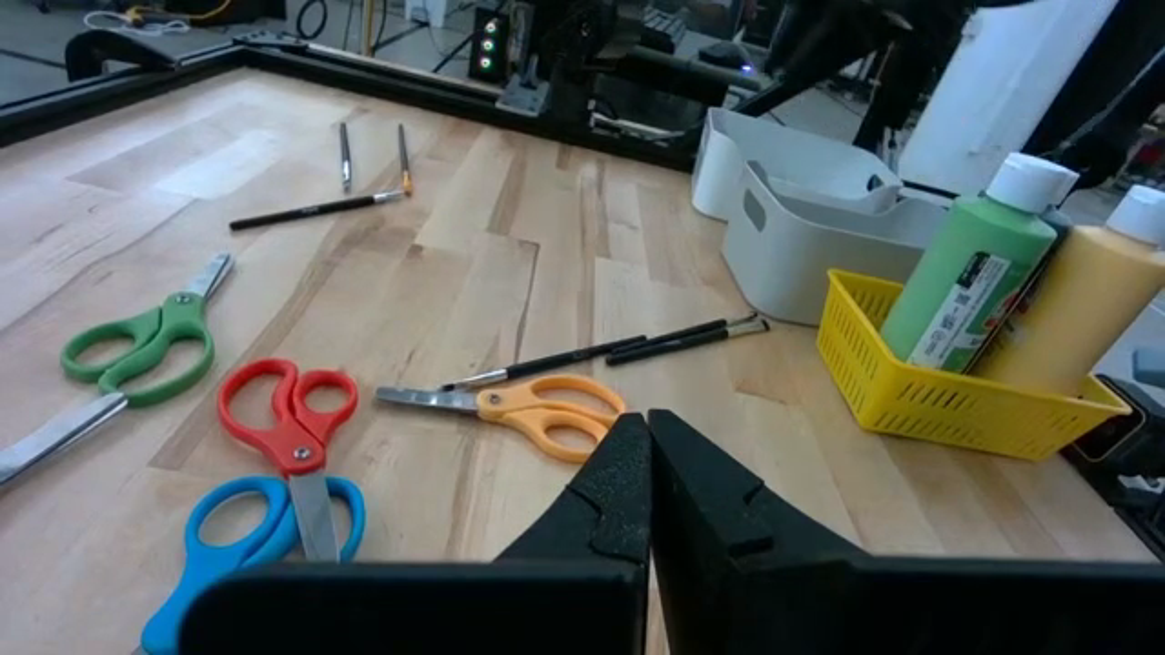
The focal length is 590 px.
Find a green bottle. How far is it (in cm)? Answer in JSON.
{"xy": [992, 242], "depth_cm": 28.8}
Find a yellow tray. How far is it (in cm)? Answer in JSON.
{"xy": [936, 406], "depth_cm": 33.1}
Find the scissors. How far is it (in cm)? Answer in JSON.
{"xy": [512, 406], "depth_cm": 28.7}
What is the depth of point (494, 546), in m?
0.229
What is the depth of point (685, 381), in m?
0.350
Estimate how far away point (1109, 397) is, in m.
0.336
